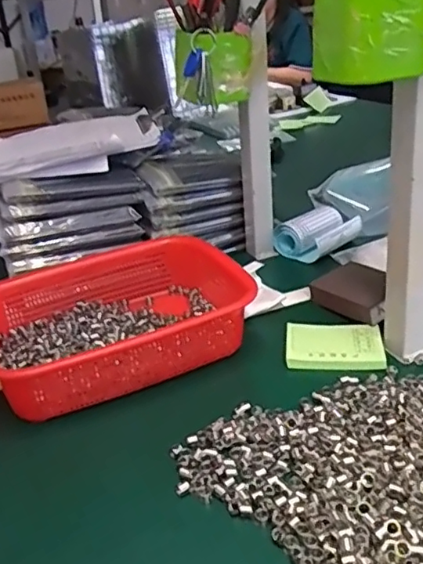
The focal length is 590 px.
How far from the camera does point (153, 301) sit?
745 mm

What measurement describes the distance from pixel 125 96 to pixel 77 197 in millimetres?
1575

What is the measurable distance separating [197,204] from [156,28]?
1.334 meters

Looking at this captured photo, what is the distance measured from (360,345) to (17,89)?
1197 mm

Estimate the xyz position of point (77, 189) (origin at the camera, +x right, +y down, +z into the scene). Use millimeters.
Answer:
(-180, -125, 772)

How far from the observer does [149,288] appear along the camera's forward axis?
0.753m

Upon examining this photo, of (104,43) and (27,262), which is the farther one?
(104,43)

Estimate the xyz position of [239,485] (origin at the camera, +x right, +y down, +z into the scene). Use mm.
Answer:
(21, 157, 463)

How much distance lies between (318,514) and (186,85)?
47.7 centimetres

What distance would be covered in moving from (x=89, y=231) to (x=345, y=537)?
51.9cm

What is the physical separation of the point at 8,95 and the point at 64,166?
31.84 inches

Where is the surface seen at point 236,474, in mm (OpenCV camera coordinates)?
(19, 152, 474)

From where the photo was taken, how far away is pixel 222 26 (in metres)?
0.689

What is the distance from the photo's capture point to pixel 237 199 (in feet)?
2.804

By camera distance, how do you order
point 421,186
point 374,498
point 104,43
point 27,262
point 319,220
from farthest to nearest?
point 104,43 > point 319,220 > point 27,262 > point 421,186 > point 374,498

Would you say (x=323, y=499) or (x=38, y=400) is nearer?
(x=323, y=499)

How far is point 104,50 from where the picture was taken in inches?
81.04

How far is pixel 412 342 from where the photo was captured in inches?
23.76

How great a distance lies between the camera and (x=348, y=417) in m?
0.518

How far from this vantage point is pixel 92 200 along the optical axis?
78.2 cm

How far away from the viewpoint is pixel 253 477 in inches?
18.52

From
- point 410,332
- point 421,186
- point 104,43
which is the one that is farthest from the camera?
point 104,43

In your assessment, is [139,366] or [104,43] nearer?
[139,366]
